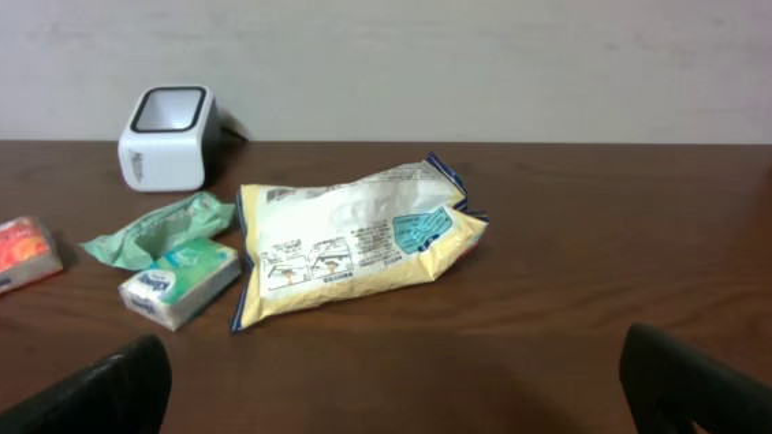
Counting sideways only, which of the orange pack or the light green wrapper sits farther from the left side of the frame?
the light green wrapper
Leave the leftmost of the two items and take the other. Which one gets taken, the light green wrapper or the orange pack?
the light green wrapper
